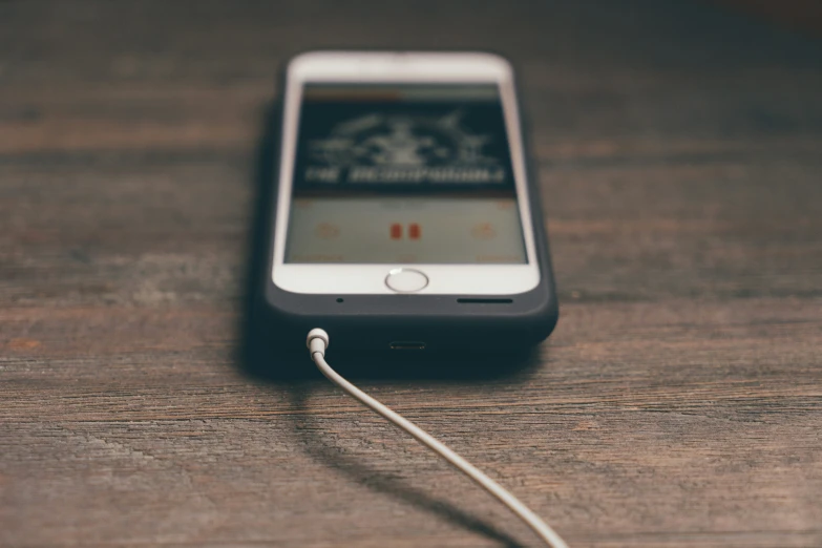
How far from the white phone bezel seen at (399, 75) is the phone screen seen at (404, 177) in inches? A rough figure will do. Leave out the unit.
2
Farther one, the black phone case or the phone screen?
phone screen
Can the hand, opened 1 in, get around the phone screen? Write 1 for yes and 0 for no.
0
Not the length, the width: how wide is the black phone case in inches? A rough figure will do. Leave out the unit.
3
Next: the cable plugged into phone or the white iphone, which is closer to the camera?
cable plugged into phone
